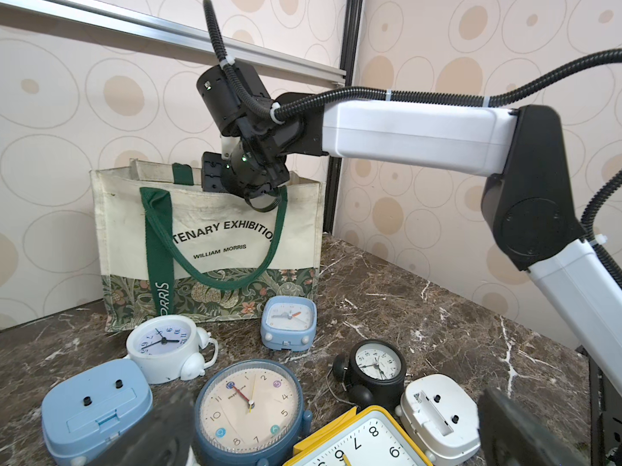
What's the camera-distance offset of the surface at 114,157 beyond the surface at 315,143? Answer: It's 22.9 cm farther away.
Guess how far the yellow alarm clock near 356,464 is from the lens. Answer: The yellow alarm clock near 356,464 sits about 29.5 cm away.
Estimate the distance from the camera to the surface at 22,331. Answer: It's roughly 46.9 cm from the lens.
